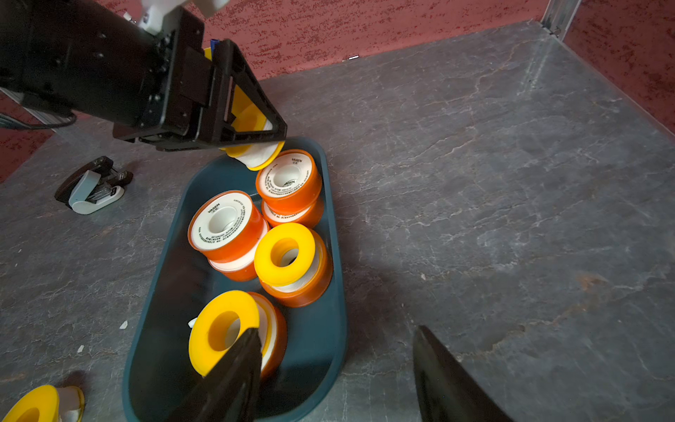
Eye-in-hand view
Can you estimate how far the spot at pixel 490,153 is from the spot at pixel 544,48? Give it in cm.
24.3 cm

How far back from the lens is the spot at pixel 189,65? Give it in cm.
Depth: 13.4 cm.

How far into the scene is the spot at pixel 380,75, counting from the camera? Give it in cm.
43.4 cm, roughly.

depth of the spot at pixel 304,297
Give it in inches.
Roughly 8.5 in from the viewpoint.

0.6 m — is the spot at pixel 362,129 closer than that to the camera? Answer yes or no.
Yes.

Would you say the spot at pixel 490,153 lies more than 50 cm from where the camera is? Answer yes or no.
No.

